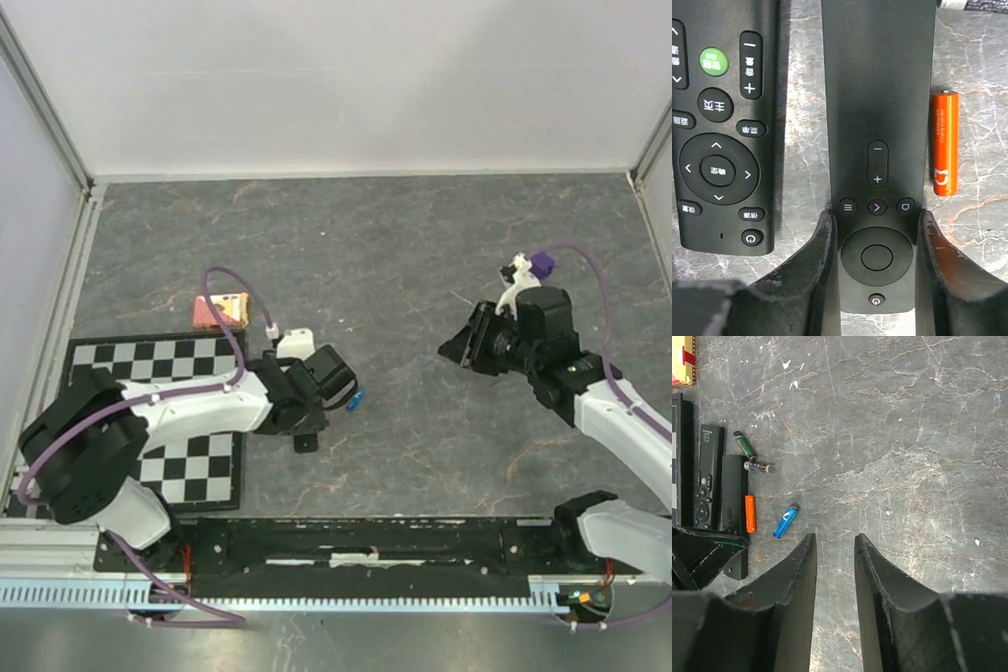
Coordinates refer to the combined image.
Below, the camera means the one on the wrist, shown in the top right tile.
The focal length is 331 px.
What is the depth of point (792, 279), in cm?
7.8
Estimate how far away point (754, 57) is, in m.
0.111
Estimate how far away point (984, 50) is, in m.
0.127
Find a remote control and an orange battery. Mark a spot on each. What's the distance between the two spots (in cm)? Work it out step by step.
Remote control: at (877, 93), depth ≈ 11.6 cm
Orange battery: at (944, 143), depth ≈ 13.1 cm
Difference in the image plane ≈ 3.1 cm
Depth difference = 13.1 − 11.6 = 1.5 cm
Straight-line distance = √(difference in the image plane² + depth difference²) = √(3.1² + 1.5²) = 3.4 cm
